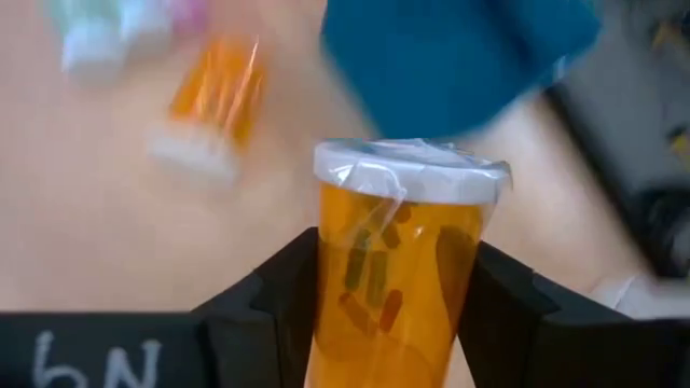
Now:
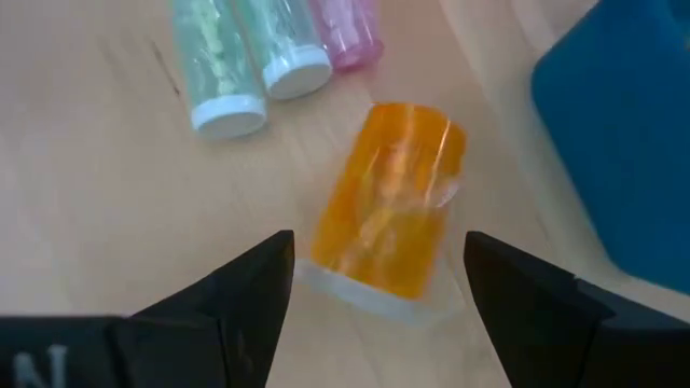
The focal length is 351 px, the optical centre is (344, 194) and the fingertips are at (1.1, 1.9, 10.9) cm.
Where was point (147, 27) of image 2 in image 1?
out of view
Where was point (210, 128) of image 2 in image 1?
[77, 69]
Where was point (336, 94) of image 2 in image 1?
[175, 56]
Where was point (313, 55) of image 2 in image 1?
[156, 19]
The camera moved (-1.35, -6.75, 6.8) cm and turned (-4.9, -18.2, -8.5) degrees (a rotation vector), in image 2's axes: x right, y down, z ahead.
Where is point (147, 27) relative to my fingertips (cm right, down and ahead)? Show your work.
Same point in image 1: out of view, so can't triangulate
Estimated depth ≈ 14.3 cm
Right of the camera ≈ -8.2 cm
Down from the camera ≈ -6.9 cm
From the fingertips = (right, down, depth) - fingertips = (-8.2, -6.9, 14.3) - (1.1, 1.9, 10.9) = (-9.3, -8.8, 3.4) cm
Would closing now pinch that exact spot? no
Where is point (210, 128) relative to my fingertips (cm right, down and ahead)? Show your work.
Same point in image 1: (77, 69)
Lens distortion: small
Without the rotation = (77, 69) rotated by (4.9, 18.2, 8.5) degrees = (236, 30)
Disparity in y = 30 - 128 = -98 px
Pixels from centre = 30 - 194 = -164 px
Depth = (focal length × move down - pixels from centre × move ahead) / disparity = (351 × (-6.75) - (-164) × 6.8) / (-98) = (-2369.25 - (-1115.2)) / (-98) = -1254.05 / (-98) = 12.8 cm
Right of the camera = (x - centre x) × depth / focal length = (210 - 344) × 12.8 / 351 = -4.9 cm
Down from the camera = (y - centre y) × depth / focal length = (128 - 194) × 12.8 / 351 = -2.4 cm
From the fingertips = (right, down, depth) - fingertips = (-4.9, -2.4, 12.8) - (1.1, 1.9, 10.9) = (-6.0, -4.3, 1.9) cm
Would closing now pinch that exact spot? no
